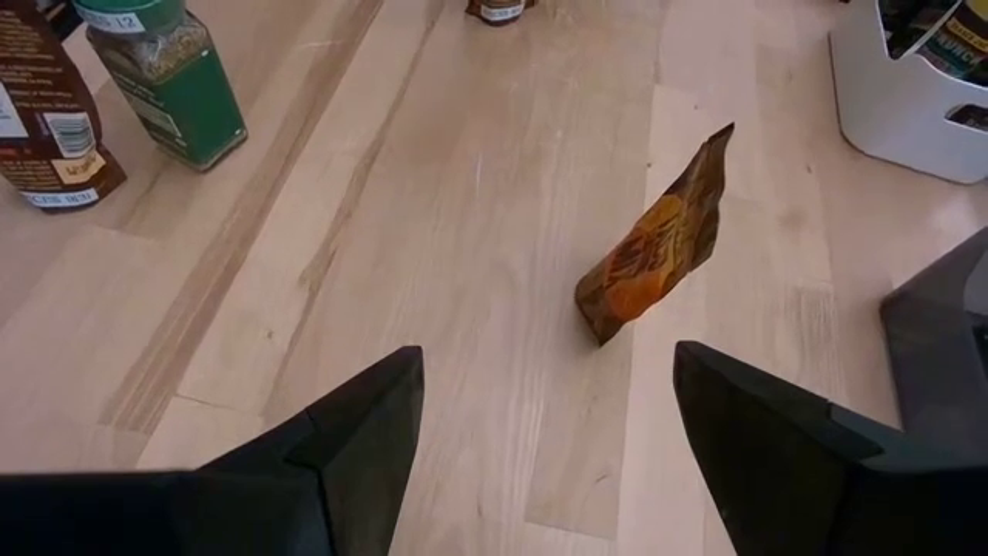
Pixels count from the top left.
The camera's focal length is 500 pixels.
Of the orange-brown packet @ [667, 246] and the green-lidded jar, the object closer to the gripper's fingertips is the orange-brown packet.
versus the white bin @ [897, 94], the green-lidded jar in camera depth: closer
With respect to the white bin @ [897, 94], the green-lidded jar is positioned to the left in the frame.
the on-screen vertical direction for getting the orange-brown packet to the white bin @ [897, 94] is up
